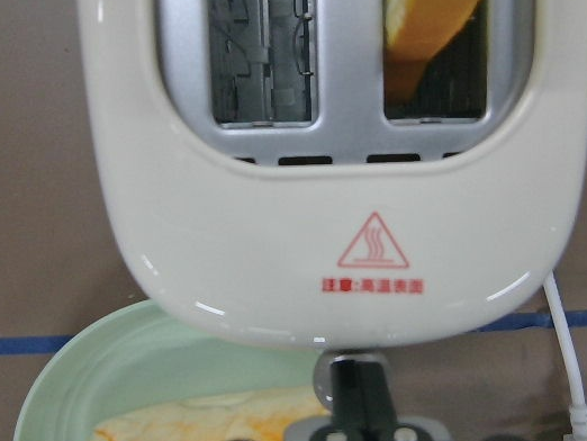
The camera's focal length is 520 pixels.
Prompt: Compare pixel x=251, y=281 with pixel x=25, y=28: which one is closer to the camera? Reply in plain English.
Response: Pixel x=251, y=281 is nearer.

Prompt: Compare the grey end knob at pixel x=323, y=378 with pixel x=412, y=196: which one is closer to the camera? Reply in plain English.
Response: Pixel x=412, y=196 is nearer.

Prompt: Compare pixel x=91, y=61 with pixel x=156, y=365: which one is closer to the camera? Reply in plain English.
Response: Pixel x=91, y=61 is nearer.

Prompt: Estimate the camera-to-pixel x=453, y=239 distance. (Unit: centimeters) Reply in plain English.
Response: 12.8 cm from the camera.

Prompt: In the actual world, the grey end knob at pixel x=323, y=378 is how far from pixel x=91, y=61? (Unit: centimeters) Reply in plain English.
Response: 10.9 cm

